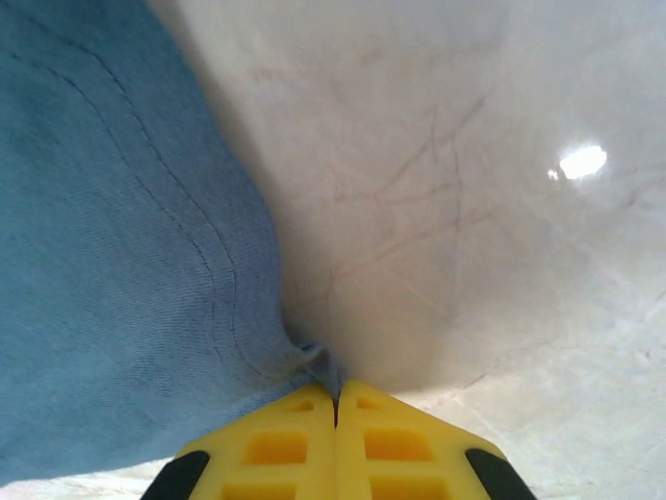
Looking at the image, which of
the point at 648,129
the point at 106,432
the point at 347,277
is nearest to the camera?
the point at 648,129

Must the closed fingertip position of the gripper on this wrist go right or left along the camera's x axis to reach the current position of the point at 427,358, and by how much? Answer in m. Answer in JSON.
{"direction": "right", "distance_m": 0.020}

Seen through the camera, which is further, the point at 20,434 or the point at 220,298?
the point at 20,434

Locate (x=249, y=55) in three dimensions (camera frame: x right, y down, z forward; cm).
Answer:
(-1.2, -2.9, 6.0)

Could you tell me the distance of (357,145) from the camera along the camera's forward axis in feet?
0.21

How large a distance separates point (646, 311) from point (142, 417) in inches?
4.55

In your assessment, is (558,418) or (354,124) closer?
(354,124)

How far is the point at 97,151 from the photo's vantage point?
68 millimetres

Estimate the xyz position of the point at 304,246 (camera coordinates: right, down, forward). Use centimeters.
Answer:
(-0.4, -0.1, 7.6)

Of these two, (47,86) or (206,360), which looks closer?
(47,86)

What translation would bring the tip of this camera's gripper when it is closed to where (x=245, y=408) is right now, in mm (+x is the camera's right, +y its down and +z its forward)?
(-21, 2, 4)

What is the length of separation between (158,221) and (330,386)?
0.156ft

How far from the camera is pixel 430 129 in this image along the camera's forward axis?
0.06 m

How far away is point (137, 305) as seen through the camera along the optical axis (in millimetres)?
83

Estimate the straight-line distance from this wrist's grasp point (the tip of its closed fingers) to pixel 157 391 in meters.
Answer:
0.04

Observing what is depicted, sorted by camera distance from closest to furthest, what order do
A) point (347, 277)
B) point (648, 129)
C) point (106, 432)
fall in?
1. point (648, 129)
2. point (347, 277)
3. point (106, 432)

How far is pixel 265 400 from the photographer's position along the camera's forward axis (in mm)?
94

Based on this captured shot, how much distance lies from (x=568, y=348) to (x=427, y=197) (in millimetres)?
44

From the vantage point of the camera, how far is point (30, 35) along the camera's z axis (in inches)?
2.40

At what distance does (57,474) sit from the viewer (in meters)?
0.13

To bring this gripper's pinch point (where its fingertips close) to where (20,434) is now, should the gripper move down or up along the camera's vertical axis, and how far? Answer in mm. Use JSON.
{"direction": "down", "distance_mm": 18}

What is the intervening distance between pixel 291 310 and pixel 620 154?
63mm

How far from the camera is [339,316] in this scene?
0.08 m

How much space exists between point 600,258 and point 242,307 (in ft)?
0.21

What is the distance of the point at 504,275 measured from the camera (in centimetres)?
7.4

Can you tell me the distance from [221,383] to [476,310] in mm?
58

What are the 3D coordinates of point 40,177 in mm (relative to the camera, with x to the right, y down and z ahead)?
(-51, -13, 72)
